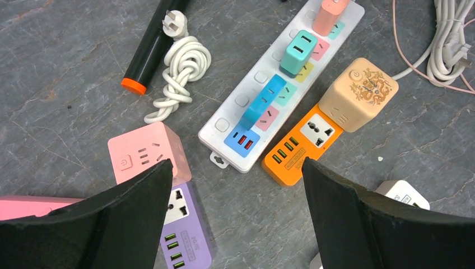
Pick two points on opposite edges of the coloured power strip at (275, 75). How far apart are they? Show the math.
True size ≈ 7.7 cm
Edges: (257, 62), (303, 96)
Apparent size = √((303 − 257)² + (96 − 62)²) = 57 px
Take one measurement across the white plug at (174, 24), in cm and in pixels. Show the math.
True size ≈ 3.1 cm
Edges: (163, 26), (186, 24)
Apparent size = √((186 − 163)² + (26 − 24)²) = 23 px
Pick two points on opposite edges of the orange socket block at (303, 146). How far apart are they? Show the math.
True size ≈ 10.5 cm
Edges: (272, 178), (330, 119)
Apparent size = √((330 − 272)² + (178 − 119)²) = 83 px
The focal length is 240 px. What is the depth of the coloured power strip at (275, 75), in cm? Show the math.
Depth = focal length × true size ÷ apparent size = 240 × 7.7 ÷ 57 = 32.4 cm
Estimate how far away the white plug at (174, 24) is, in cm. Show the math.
Depth = focal length × true size ÷ apparent size = 240 × 3.1 ÷ 23 = 32.3 cm
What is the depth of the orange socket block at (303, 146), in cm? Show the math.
Depth = focal length × true size ÷ apparent size = 240 × 10.5 ÷ 83 = 30.4 cm
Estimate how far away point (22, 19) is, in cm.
37.2
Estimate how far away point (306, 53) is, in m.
0.283
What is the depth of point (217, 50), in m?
0.366
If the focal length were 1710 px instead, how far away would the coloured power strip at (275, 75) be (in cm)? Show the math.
Depth = focal length × true size ÷ apparent size = 1710 × 7.7 ÷ 57 = 231.0 cm
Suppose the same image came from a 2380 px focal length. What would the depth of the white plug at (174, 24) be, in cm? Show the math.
Depth = focal length × true size ÷ apparent size = 2380 × 3.1 ÷ 23 = 320.8 cm
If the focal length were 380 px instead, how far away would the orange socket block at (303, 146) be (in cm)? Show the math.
Depth = focal length × true size ÷ apparent size = 380 × 10.5 ÷ 83 = 48.1 cm
